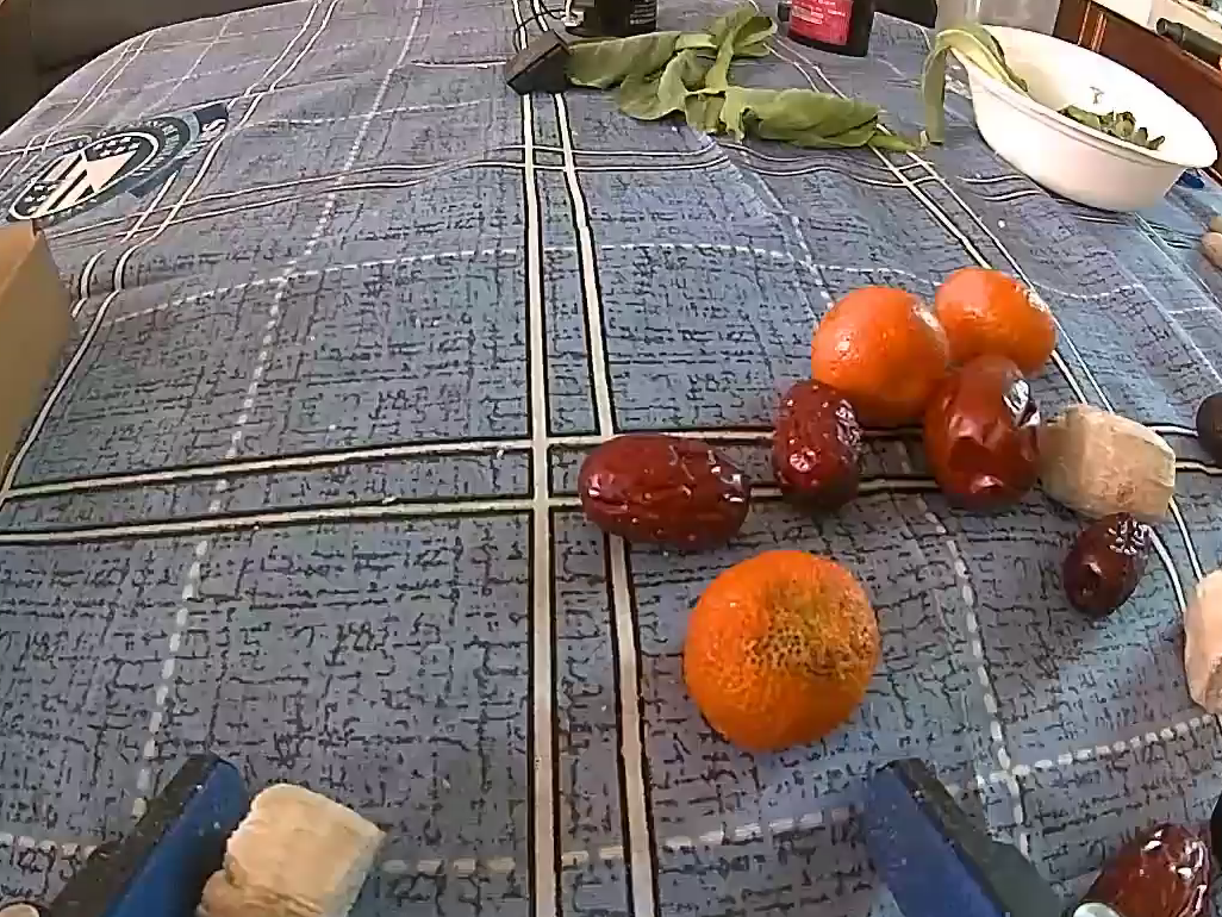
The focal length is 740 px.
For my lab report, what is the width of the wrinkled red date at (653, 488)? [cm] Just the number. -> 2.1
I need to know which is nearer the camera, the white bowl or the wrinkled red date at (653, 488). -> wrinkled red date
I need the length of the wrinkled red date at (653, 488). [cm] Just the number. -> 3.2
